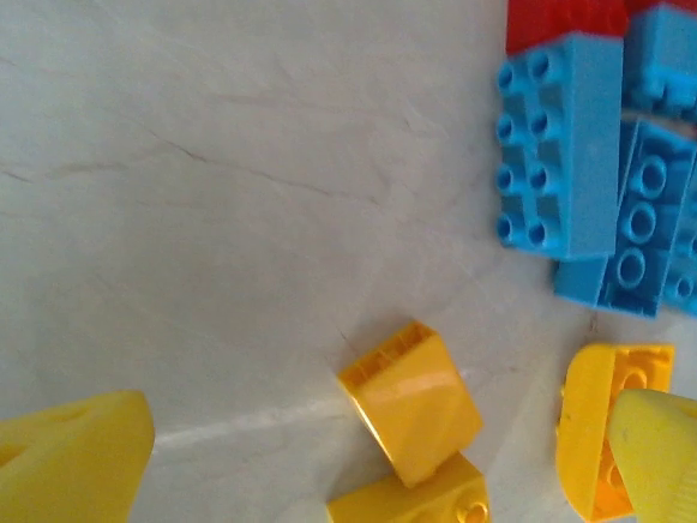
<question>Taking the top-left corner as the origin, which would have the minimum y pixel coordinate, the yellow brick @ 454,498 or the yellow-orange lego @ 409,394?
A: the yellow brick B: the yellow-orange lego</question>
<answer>B: the yellow-orange lego</answer>
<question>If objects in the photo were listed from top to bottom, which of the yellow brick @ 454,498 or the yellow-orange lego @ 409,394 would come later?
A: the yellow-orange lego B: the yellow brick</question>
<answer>B: the yellow brick</answer>
